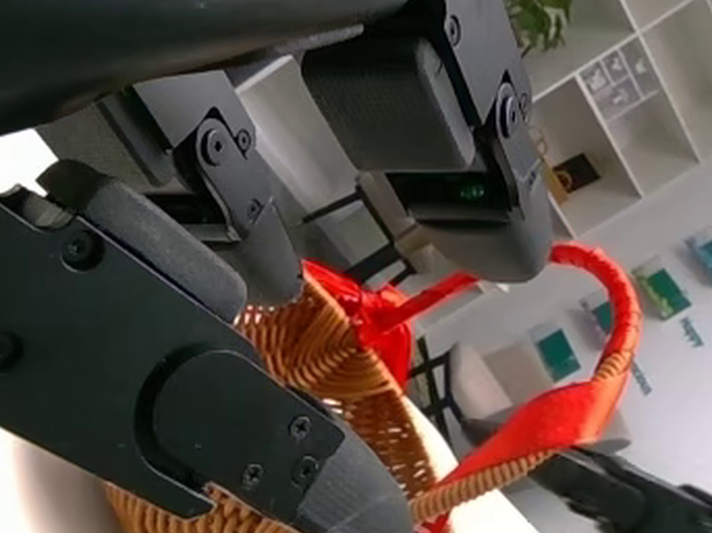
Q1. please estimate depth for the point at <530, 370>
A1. 342.3 cm.

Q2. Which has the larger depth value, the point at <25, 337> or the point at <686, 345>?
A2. The point at <686, 345>.

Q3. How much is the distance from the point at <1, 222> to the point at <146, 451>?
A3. 3.3 cm.

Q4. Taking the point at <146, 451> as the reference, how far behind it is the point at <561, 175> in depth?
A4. 411.0 cm.

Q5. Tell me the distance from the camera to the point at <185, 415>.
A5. 9.9 cm.

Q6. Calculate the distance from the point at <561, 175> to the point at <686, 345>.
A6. 119.7 cm.

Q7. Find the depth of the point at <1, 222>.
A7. 8.3 cm.

